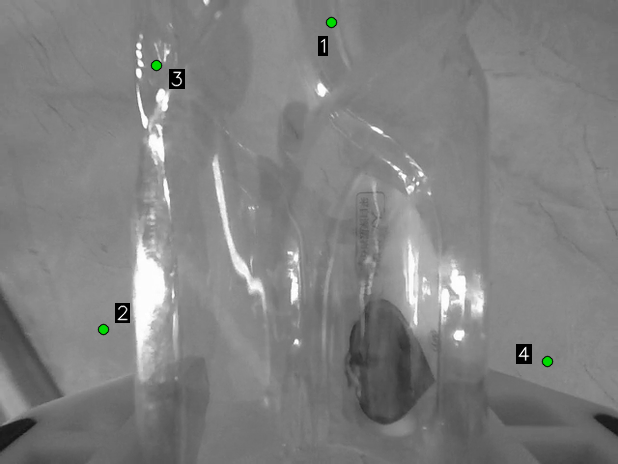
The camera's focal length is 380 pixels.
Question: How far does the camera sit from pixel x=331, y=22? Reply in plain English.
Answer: Seen from the camera, pixel x=331, y=22 lies at a depth of 15.2 centimeters.

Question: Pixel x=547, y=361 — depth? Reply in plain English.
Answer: The camera sees pixel x=547, y=361 at a depth of 13.1 centimeters.

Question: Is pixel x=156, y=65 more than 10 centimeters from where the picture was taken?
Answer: Yes

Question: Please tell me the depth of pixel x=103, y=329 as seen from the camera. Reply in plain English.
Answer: Along the camera's viewing axis, pixel x=103, y=329 is 16.4 centimeters out.

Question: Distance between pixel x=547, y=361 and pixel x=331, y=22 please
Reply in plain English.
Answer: A string stretched from pixel x=547, y=361 to pixel x=331, y=22 would measure 15.0 centimeters.

